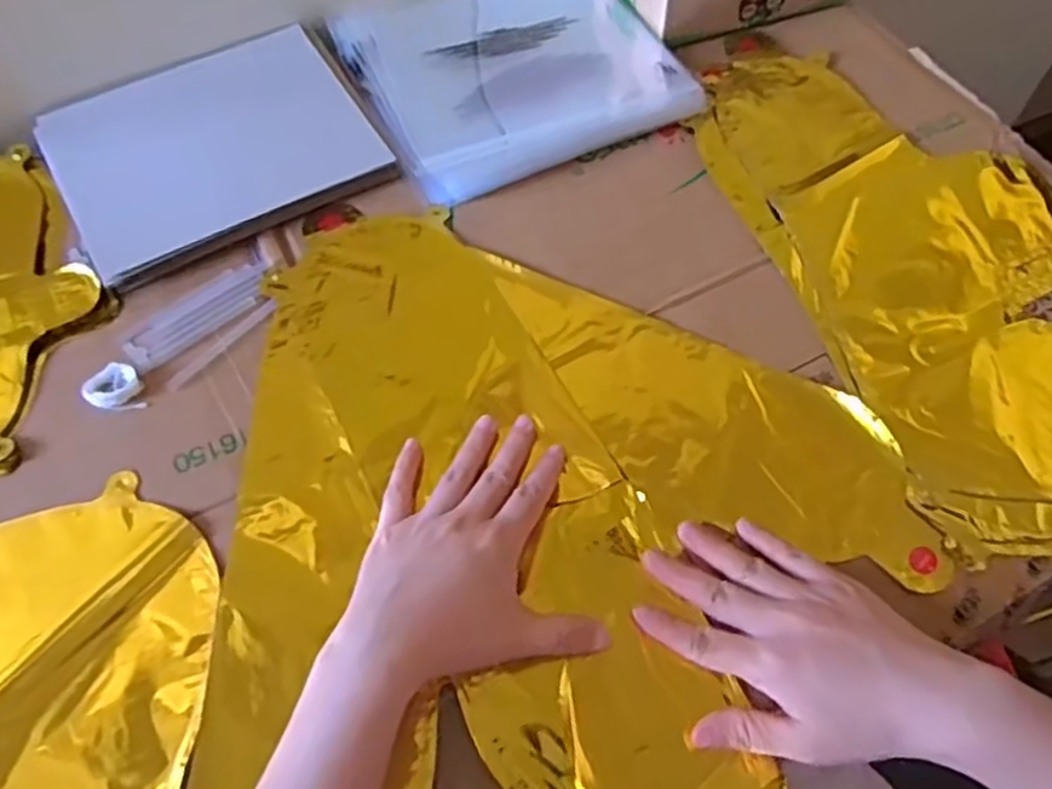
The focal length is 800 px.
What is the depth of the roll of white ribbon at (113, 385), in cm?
45.3
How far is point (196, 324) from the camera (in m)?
0.48
